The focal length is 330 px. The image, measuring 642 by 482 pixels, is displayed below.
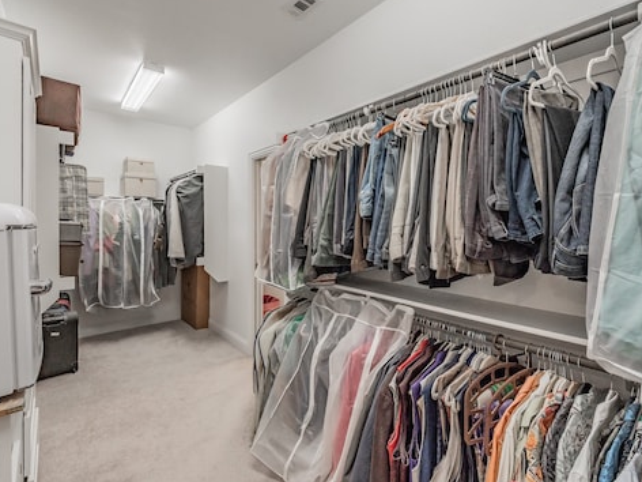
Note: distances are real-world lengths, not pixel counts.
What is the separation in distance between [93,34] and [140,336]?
2.98m

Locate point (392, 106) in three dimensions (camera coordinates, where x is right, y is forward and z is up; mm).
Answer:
(362, 1687, 697)

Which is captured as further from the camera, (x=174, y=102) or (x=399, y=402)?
(x=174, y=102)

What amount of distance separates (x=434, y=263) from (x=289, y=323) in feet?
3.47

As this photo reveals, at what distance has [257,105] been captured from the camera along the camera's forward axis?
122 inches

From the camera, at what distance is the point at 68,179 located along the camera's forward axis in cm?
205

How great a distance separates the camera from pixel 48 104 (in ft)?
5.54

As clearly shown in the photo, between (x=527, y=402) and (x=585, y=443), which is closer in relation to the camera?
(x=585, y=443)

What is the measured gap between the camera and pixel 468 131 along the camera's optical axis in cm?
120

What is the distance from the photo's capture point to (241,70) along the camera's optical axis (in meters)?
2.76

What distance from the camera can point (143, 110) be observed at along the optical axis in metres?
3.73

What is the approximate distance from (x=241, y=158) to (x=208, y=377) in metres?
2.09

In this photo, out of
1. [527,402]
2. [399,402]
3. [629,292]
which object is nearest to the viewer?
[629,292]

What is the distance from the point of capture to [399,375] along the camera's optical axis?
1359mm

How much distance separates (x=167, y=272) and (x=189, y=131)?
1.98 metres

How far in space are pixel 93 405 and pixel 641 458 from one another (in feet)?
9.57

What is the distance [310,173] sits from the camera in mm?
1857

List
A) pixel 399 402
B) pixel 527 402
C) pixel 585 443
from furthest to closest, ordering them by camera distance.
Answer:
pixel 399 402, pixel 527 402, pixel 585 443

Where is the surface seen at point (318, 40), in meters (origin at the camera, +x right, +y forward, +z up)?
(-0.02, 2.31, 1.45)

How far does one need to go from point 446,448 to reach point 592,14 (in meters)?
1.46

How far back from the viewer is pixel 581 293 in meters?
1.23

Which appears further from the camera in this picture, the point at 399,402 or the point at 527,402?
the point at 399,402

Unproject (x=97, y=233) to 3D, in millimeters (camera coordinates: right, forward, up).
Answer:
(-2348, 3315, 87)
